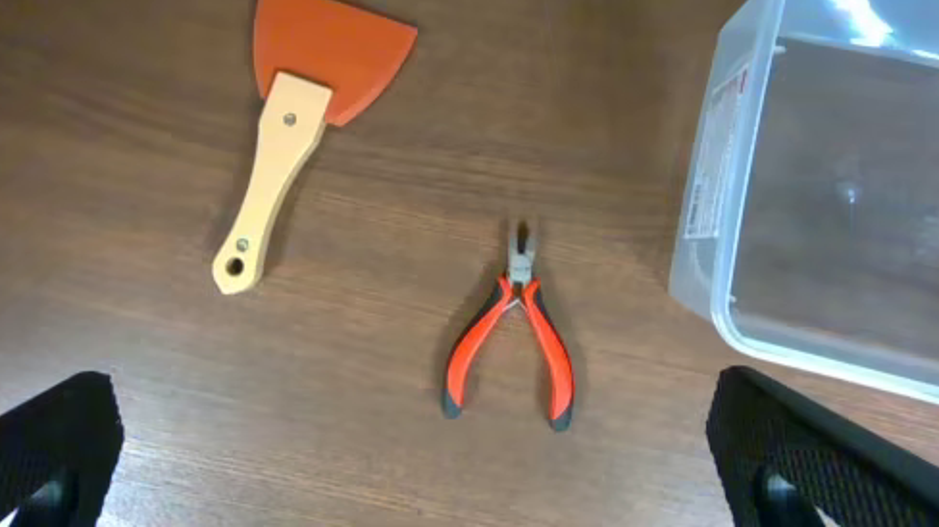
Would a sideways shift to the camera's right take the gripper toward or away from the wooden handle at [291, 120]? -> away from
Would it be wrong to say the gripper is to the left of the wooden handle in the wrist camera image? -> yes
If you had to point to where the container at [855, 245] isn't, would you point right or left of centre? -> left
